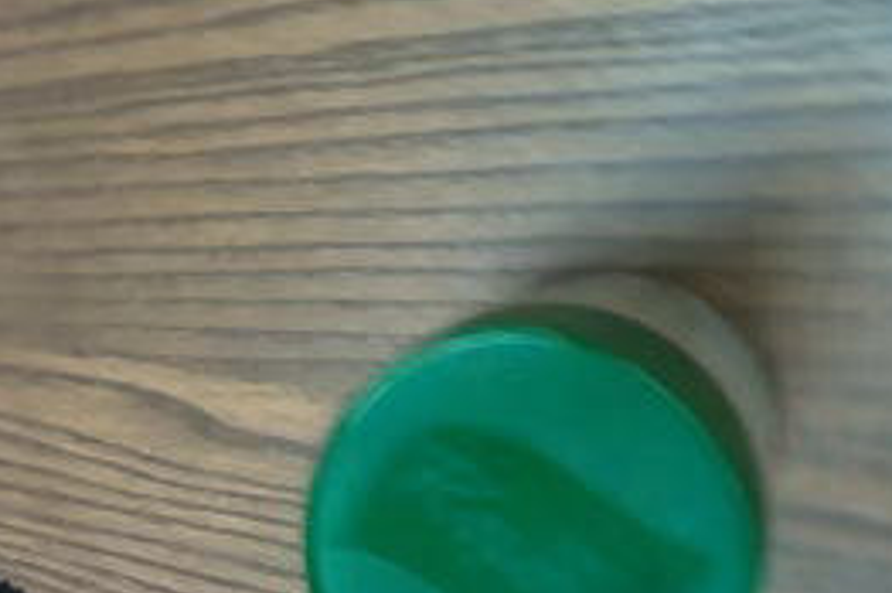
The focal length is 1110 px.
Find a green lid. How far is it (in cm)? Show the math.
Pixel: (536, 492)
Edge pixels: (308, 543), (757, 543)
Apparent size = 757 - 308 = 449 px
Physical size ≈ 6.0 cm
Distance = focal length × physical size / apparent size = 1110 × 6.0 / 449 = 14.8 cm
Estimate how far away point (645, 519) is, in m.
0.14
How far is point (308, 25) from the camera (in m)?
0.25
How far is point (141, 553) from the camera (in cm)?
26.4
